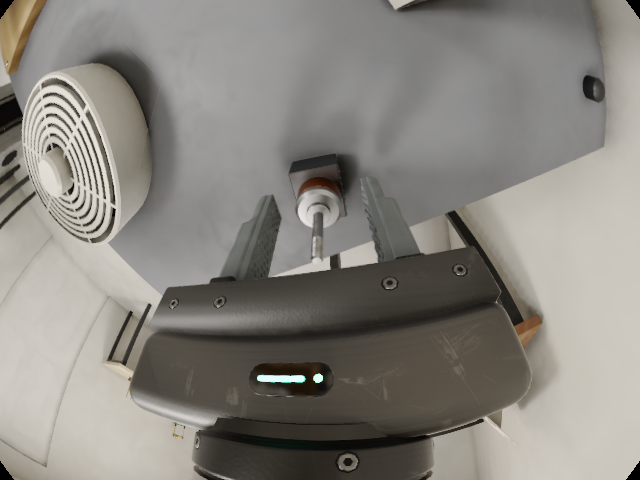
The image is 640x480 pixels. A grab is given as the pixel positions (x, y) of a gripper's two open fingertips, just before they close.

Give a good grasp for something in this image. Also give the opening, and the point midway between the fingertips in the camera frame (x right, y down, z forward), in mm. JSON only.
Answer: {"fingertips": [[292, 220], [344, 222]], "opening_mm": 28, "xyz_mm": [-1, -10, 128]}

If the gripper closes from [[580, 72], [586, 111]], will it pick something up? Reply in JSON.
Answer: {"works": false, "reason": "slips"}

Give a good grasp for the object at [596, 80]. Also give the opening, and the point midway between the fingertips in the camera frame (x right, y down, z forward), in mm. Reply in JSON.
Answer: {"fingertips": [[583, 57], [594, 117]], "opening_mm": 66, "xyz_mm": [259, -145, 75]}

